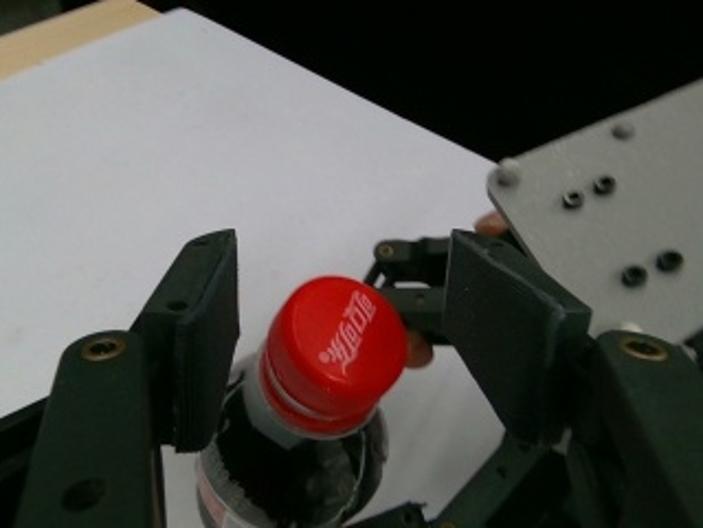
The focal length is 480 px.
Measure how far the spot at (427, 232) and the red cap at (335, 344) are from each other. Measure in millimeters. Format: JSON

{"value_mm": 307}

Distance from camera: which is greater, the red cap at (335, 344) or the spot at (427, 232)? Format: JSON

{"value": "spot at (427, 232)"}

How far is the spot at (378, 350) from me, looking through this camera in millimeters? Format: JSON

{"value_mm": 120}

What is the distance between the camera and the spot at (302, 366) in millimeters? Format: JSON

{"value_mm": 113}

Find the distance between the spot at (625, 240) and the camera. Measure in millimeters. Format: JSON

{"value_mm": 111}

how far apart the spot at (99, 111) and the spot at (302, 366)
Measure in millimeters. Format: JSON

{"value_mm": 390}

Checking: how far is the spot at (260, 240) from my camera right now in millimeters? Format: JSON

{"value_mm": 361}

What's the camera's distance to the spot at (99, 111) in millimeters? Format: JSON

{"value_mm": 401}

